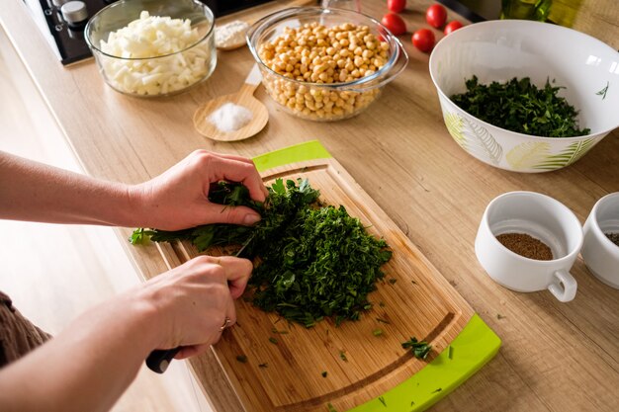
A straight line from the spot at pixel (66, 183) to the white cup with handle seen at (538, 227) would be 447 mm long.
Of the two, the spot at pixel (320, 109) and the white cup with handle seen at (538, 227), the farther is the spot at pixel (320, 109).
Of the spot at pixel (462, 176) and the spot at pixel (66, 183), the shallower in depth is the spot at pixel (66, 183).
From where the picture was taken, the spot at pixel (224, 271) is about 722 mm away.
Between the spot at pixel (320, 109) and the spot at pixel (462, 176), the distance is 173 mm.
